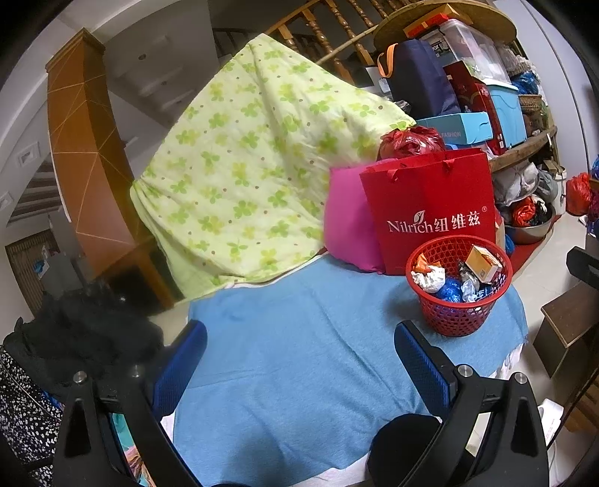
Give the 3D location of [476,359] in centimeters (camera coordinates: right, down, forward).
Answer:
(35.8, 20.6, 32.5)

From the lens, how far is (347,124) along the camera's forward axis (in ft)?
2.573

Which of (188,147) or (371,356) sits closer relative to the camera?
(371,356)

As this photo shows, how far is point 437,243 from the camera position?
48.0cm

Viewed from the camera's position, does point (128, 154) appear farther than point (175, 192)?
Yes

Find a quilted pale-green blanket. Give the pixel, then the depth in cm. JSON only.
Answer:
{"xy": [255, 176], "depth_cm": 116.5}

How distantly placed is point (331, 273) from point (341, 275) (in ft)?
0.182

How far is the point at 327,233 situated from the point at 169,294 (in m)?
0.870

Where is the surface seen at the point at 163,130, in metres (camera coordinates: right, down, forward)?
(-2.429, -2.258, 3.143)

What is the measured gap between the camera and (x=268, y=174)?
1174mm

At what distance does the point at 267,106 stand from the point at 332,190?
65.9 centimetres

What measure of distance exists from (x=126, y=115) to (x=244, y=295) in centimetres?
331.3

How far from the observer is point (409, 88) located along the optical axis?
63.4 centimetres

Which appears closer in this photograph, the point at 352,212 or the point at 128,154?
the point at 352,212

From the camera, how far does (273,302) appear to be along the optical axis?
2.720ft

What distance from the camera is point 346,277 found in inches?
30.73

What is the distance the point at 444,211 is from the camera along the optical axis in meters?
0.448

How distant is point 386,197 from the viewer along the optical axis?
1.728ft

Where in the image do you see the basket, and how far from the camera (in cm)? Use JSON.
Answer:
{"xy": [459, 285], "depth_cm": 38.6}
